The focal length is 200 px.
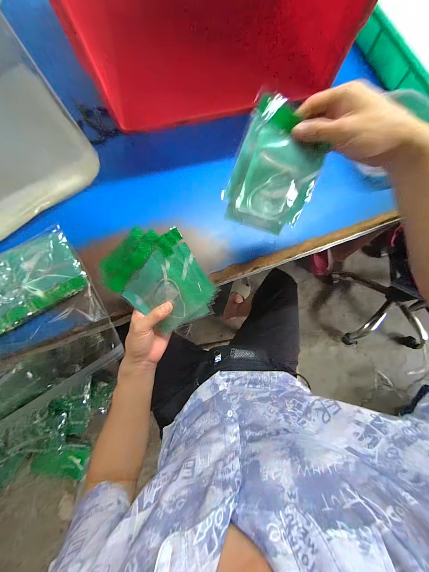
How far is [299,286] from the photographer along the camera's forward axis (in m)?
1.128

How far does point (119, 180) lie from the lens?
1.701 ft

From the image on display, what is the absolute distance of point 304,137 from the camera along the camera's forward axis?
268mm

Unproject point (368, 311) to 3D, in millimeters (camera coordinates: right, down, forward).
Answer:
(828, 137, 1081)

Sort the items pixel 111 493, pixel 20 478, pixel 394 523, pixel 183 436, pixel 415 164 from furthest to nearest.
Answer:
1. pixel 20 478
2. pixel 183 436
3. pixel 111 493
4. pixel 415 164
5. pixel 394 523

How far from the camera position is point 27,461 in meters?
0.956

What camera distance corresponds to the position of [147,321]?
12.51 inches

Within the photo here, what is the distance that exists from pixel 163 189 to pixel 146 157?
0.287ft

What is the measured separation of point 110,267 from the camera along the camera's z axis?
0.327 metres

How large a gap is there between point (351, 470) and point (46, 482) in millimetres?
1524

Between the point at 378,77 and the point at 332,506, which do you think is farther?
the point at 378,77

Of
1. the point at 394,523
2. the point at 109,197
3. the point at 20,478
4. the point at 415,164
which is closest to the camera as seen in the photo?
the point at 394,523

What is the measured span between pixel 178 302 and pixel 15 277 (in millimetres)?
343

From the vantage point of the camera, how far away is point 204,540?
0.532 feet

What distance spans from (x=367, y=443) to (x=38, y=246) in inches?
24.57

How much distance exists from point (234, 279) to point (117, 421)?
34.1 centimetres

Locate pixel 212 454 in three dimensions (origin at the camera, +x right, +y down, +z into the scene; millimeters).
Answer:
(-3, 227, 270)

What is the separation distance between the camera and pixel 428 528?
147 mm

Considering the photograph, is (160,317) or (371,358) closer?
(160,317)

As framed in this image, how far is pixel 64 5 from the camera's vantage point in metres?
0.292

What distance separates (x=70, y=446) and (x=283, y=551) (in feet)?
4.086

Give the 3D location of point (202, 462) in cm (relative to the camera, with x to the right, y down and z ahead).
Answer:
(-1.5, 22.9, 26.1)

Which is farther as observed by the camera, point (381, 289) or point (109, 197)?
point (381, 289)
